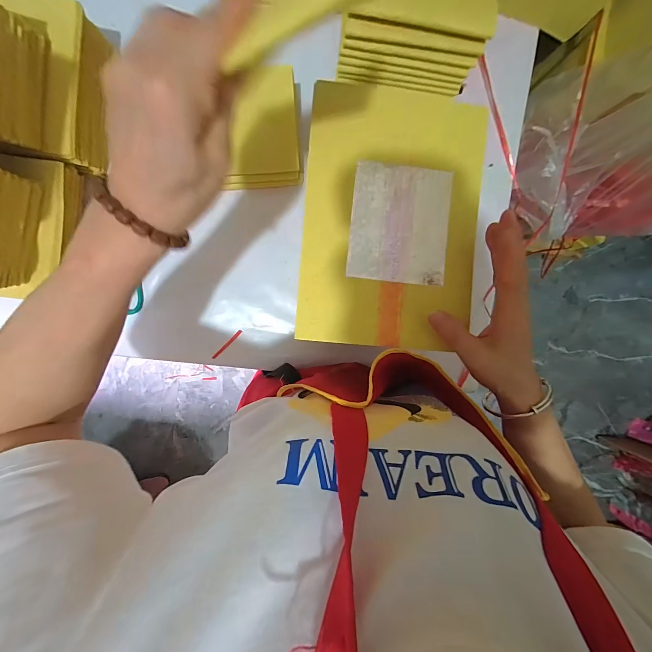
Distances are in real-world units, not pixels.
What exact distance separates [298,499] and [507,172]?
0.526 metres

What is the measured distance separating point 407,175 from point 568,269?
4.840ft

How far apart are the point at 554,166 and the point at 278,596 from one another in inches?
22.78

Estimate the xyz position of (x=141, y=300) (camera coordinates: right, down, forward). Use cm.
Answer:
(-25.9, -3.6, 43.4)

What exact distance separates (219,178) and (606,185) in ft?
2.207

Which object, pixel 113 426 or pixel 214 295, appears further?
pixel 113 426

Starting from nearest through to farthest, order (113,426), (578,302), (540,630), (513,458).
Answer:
1. (540,630)
2. (513,458)
3. (113,426)
4. (578,302)

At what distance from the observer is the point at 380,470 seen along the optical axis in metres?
0.187

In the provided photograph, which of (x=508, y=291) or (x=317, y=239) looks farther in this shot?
(x=317, y=239)

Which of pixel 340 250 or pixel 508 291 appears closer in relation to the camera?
pixel 508 291

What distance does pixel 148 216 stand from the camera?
0.171 m

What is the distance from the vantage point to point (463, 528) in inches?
6.46

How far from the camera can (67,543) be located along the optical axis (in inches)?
5.90

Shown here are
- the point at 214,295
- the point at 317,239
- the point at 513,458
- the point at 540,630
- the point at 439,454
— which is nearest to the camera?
the point at 540,630

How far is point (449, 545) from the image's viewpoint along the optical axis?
159 mm

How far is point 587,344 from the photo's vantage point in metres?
1.490

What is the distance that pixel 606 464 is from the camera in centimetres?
158.6

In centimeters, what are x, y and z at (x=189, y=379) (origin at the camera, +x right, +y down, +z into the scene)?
(-58.4, 23.1, 132.5)

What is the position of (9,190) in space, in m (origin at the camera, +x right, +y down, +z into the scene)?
(-0.329, -0.141, 0.322)

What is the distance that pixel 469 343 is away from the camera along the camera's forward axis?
0.839 feet

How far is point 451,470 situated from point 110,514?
7.72 inches

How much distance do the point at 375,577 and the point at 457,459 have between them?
0.274 feet

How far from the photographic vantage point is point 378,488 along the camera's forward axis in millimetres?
180
